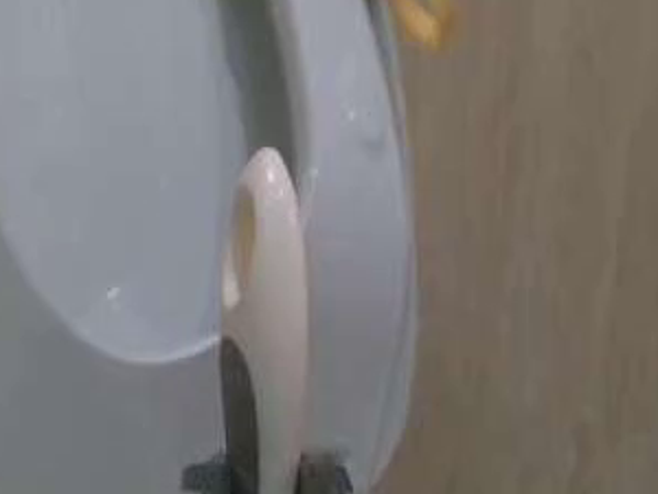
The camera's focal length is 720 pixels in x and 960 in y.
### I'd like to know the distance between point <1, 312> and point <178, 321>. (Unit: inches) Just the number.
5.9

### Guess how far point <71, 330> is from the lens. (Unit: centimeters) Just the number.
30.8

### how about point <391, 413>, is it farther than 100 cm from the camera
no

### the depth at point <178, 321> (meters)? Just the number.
0.428

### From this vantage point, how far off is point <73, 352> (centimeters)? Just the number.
30.9

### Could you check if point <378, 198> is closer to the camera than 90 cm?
yes

